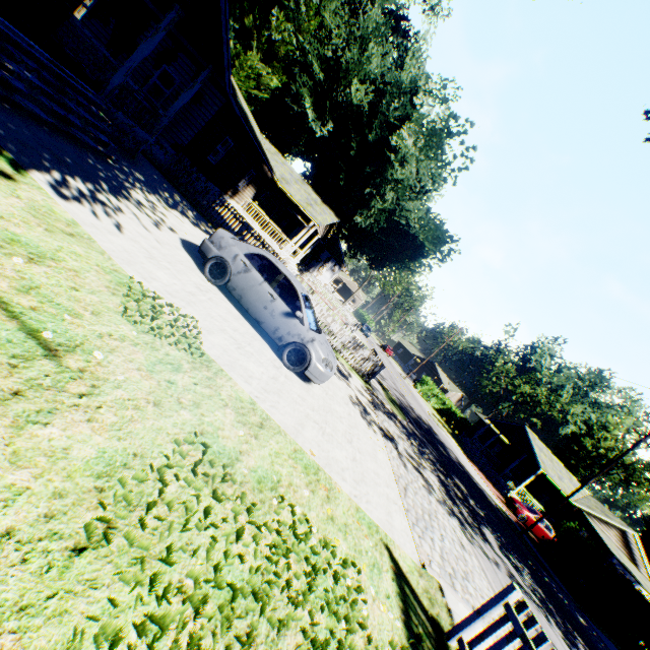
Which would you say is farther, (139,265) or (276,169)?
(276,169)

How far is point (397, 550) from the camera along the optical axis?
552 cm

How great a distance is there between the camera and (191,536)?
2734 millimetres

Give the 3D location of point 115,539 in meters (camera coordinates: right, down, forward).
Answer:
(-1.46, 1.50, 2.27)

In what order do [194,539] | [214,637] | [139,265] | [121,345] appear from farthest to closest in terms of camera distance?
1. [139,265]
2. [121,345]
3. [194,539]
4. [214,637]

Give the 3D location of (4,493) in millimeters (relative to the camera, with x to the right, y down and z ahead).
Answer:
(-1952, 1024, 1979)

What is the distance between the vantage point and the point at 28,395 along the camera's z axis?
2.54 m

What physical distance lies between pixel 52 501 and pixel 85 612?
2.31ft

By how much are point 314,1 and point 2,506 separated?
116 feet

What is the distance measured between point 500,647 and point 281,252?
24.3 m

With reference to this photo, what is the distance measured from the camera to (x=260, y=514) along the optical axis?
3580 mm

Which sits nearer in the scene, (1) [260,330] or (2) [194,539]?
(2) [194,539]

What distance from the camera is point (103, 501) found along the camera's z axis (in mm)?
2340

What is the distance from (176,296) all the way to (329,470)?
14.0 ft

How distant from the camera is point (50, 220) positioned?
15.2 feet

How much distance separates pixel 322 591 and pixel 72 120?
36.4 feet

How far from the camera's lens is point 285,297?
324 inches

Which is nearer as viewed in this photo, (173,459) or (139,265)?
(173,459)

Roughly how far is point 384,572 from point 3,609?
14.7 feet

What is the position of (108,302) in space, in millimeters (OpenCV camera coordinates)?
(-2854, -301, 4277)

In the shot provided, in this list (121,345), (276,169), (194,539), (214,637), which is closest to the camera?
(214,637)

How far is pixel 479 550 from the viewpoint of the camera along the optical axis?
965 centimetres

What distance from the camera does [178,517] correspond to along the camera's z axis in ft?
9.09
